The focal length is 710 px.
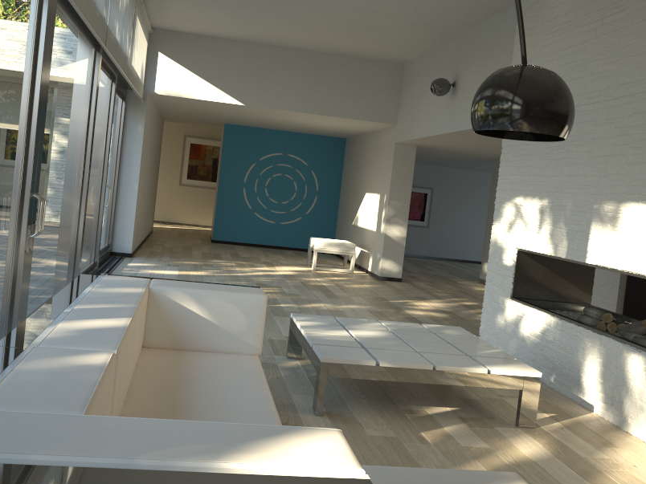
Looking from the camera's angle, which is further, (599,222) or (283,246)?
(283,246)

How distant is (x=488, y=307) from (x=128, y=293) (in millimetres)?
3799

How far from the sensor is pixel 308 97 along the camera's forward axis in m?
9.70

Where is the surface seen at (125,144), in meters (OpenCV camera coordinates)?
(-2.60, -1.29, 9.33)

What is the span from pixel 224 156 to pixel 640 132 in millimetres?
9574

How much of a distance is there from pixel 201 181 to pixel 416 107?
8.61m

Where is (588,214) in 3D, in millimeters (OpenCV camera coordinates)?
(1719, -178, 4633)

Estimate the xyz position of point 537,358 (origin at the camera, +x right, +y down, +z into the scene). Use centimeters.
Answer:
(152, 83, 513)

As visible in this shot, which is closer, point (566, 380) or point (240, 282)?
point (566, 380)

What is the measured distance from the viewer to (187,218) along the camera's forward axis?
16.7 metres

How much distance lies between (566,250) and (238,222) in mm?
8861

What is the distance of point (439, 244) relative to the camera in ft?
49.1

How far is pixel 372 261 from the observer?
10.6 m

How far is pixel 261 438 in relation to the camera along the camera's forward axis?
142 cm

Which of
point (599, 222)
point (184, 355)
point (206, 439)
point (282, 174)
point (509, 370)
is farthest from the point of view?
point (282, 174)

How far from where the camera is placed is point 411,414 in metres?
3.92

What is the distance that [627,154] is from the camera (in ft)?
14.0

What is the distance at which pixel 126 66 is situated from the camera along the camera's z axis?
709cm

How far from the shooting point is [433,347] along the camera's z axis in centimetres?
425

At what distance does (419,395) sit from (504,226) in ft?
6.80

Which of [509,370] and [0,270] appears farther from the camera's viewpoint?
[509,370]

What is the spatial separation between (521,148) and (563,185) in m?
0.77

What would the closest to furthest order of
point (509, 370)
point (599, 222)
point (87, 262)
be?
point (509, 370) < point (599, 222) < point (87, 262)
